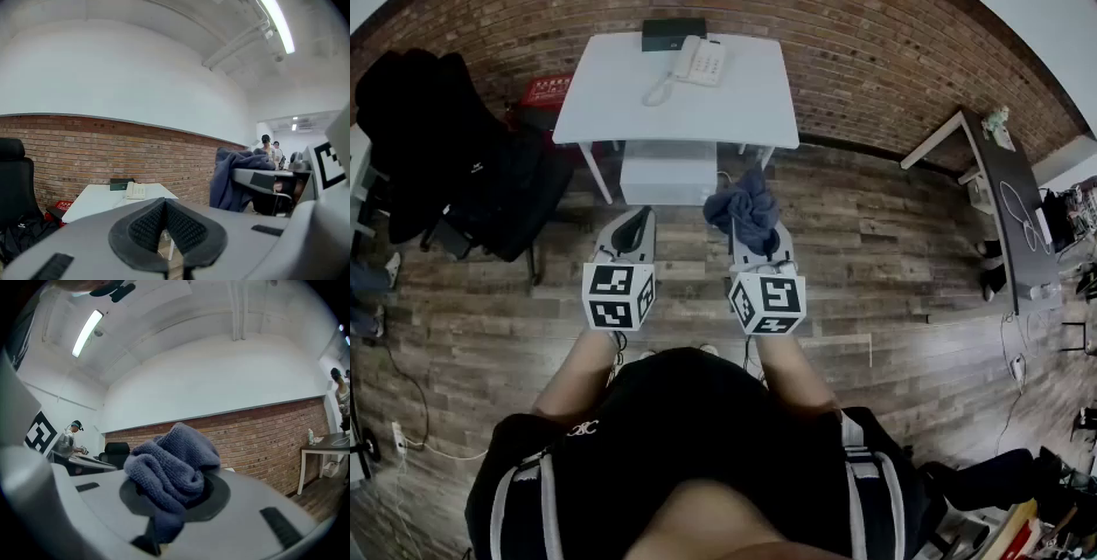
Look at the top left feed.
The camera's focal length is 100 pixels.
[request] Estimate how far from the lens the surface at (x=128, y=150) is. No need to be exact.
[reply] around 99 centimeters
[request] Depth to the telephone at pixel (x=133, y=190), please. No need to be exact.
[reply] around 70 centimeters
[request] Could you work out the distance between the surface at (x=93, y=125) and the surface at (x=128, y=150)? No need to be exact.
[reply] around 47 centimeters
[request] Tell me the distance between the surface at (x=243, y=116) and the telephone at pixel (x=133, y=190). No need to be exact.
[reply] around 291 centimeters
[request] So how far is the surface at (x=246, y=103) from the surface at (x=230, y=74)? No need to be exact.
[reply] around 100 centimeters
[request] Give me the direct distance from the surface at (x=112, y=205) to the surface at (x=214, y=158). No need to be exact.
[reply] around 168 centimeters
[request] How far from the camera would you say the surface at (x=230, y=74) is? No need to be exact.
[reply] around 219 centimeters
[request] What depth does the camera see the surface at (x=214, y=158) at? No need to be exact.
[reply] around 172 centimeters
